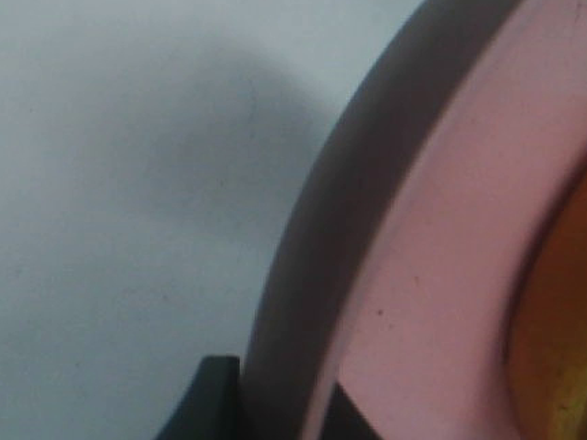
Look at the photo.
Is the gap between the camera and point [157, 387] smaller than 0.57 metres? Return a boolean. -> True
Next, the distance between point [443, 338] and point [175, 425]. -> 0.068 metres.
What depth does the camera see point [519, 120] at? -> 0.132 metres.
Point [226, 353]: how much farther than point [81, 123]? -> 0.094 metres.
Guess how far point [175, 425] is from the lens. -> 0.090 metres.
